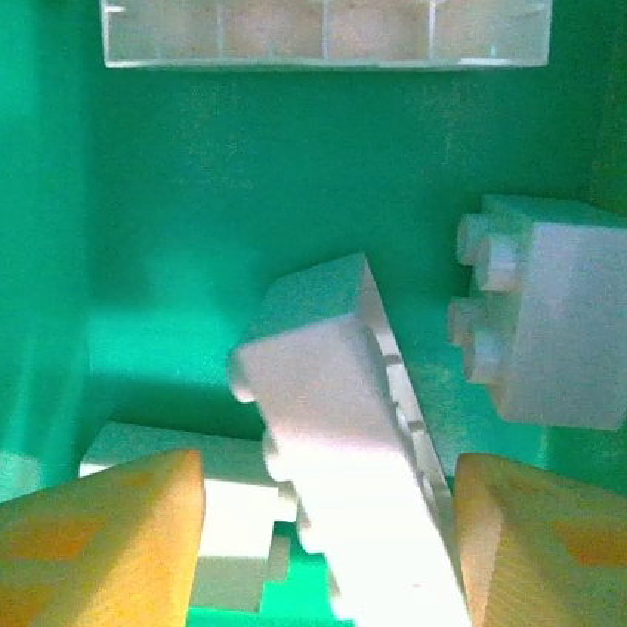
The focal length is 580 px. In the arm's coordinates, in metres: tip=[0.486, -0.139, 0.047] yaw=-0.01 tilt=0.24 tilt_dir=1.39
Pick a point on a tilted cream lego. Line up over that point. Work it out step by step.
Tilted cream lego: at (348, 420)
Spot straight below the gripper: (327, 482)
Error right in the picture ~ 0.003 m
Error up in the picture ~ 0.013 m
Picture right, in the arm's axes = (cos(yaw), sin(yaw)) = (cos(-0.01), sin(-0.01)) = (1.000, -0.010)
Picture up, in the arm's axes = (-sin(yaw), cos(yaw)) = (0.010, 1.000)
Move = error right * picture right + error up * picture up = 0.003 * (1.000, -0.010) + 0.013 * (0.010, 1.000) = (0.003, 0.013) m
Target = tip + move = (0.486, -0.139) + (0.003, 0.013) = (0.489, -0.126) m
Distance to move = sqrt(0.003**2 + 0.013**2) = 0.013 m
Lined up to begin with (within 0.02 m)? 0.013 < 0.02, so yes
